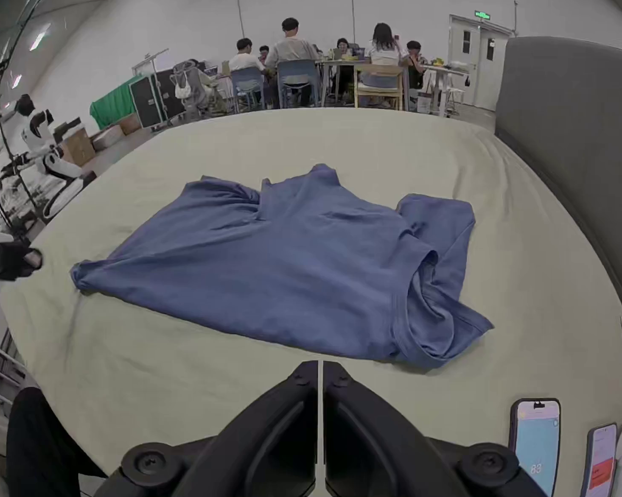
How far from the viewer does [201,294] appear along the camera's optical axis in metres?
0.32

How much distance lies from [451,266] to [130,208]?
0.77 metres

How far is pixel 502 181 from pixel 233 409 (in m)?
0.74

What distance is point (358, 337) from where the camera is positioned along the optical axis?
0.825 ft

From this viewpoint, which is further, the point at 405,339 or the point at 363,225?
the point at 363,225

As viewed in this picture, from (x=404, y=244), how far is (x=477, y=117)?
4.92 m

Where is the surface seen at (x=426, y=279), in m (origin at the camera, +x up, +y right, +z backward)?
(-0.040, 0.154, -0.298)

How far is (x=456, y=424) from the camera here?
170 mm

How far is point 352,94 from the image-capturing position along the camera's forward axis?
12.304ft

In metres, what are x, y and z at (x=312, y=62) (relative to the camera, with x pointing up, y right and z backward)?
(2.233, -0.009, -2.352)

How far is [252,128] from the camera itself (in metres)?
0.93

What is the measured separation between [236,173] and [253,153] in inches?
5.19

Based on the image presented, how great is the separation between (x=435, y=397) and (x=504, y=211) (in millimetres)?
424

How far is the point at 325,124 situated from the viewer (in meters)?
0.88

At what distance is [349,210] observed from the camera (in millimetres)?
410

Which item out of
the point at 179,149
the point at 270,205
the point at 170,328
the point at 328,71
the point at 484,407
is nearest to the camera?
the point at 484,407

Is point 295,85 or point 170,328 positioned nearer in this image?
point 170,328

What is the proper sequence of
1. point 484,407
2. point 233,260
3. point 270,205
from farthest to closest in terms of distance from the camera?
1. point 270,205
2. point 233,260
3. point 484,407

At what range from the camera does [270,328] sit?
0.27 m

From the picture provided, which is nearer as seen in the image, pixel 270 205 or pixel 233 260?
pixel 233 260

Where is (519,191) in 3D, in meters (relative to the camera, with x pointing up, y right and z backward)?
(0.160, 0.535, -0.461)

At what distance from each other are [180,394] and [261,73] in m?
3.65

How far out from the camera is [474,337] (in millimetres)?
217
